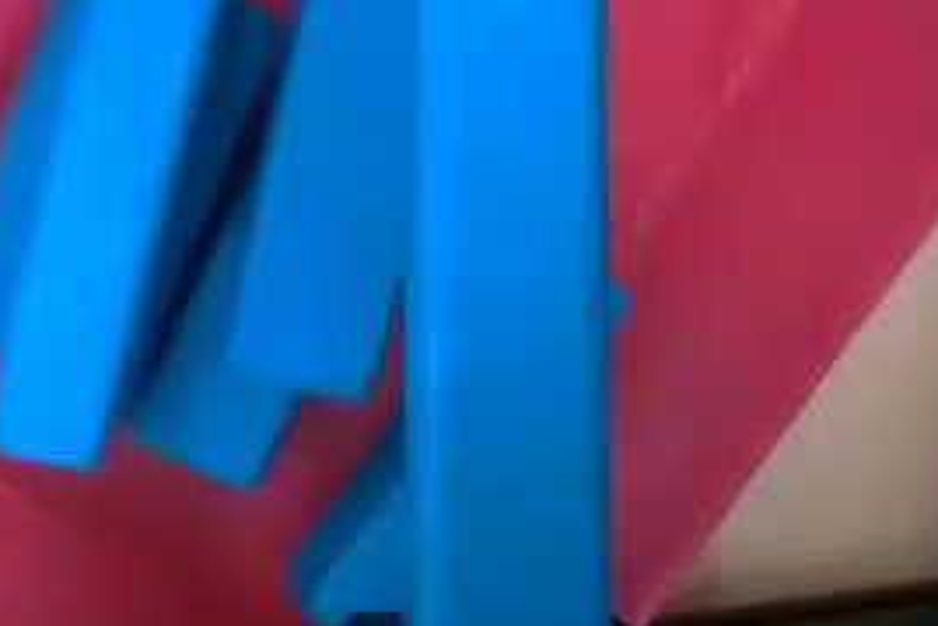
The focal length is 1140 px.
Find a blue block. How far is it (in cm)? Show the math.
Pixel: (505, 424)
Edge pixels: (407, 459), (610, 459)
Size in the image = 610 - 407 = 203 px
True size ~ 1.5 cm
Depth = focal length * true size / size in the image = 1140 * 1.5 / 203 = 8.4 cm
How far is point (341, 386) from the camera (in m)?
0.174
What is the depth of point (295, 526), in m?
0.212
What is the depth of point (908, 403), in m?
0.238
